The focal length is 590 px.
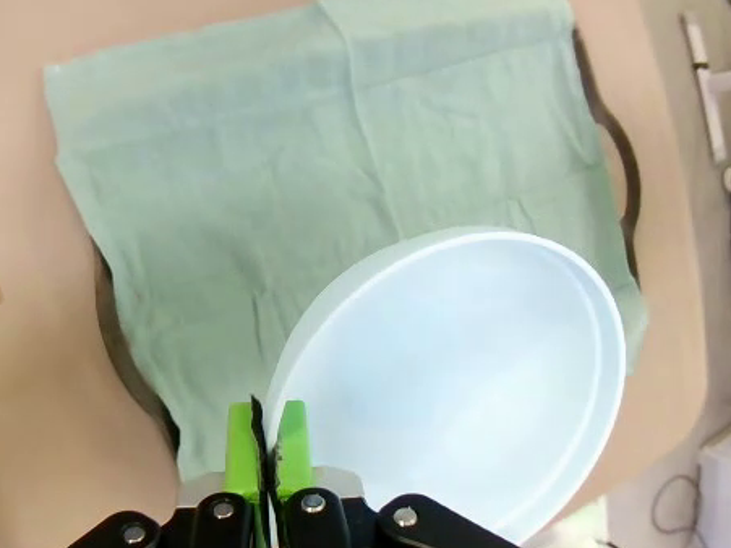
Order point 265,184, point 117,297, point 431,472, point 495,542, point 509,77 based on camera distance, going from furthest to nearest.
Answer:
point 509,77
point 265,184
point 117,297
point 431,472
point 495,542

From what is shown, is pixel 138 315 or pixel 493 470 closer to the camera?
pixel 493 470

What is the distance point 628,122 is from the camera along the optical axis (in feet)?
1.594

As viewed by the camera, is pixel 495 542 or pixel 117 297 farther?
pixel 117 297

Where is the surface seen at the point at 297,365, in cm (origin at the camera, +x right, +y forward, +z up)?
(-1.7, 14.9, -2.4)

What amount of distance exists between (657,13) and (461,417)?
6.274 feet

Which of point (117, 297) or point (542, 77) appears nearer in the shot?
point (117, 297)

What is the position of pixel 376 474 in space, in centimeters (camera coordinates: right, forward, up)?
(0.4, 18.2, -6.4)

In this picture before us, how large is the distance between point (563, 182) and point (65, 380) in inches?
15.74

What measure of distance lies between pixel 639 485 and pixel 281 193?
187.2 centimetres

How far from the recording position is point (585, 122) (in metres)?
0.449

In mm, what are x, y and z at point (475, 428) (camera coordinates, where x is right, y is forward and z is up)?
(37, 188, -51)

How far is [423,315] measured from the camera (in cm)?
16.9

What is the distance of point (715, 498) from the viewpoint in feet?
5.945

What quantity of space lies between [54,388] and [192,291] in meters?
0.118

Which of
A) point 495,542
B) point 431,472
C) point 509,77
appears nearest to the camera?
point 495,542

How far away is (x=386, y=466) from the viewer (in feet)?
0.598

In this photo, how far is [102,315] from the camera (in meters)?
0.326

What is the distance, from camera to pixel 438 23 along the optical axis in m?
0.390

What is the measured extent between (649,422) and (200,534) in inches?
21.59

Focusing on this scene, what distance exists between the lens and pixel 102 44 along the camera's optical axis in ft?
1.122

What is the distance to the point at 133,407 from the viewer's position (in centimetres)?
37.2

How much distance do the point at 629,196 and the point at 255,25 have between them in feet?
1.053
